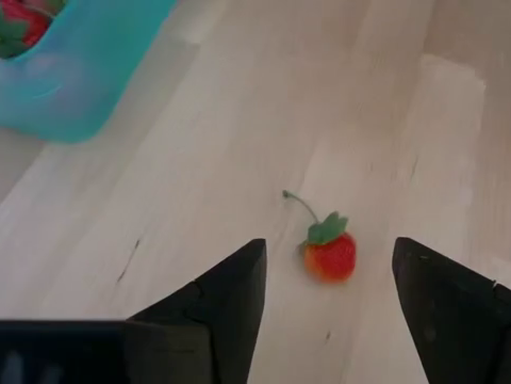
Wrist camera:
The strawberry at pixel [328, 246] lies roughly 6.1 cm from the fingertips.
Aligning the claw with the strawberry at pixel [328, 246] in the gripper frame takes 0.8 cm right and 2.6 cm down.
